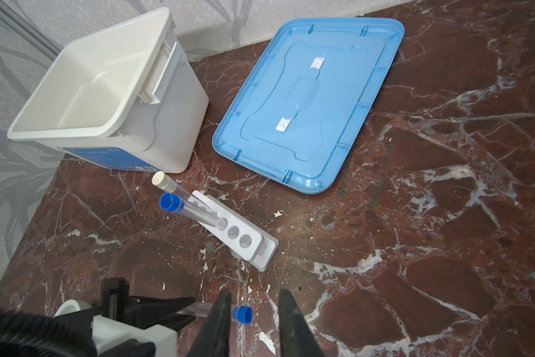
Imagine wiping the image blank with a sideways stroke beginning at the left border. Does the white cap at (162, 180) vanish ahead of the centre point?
yes
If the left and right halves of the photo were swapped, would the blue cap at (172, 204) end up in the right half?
yes
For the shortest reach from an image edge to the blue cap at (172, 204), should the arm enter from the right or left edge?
left
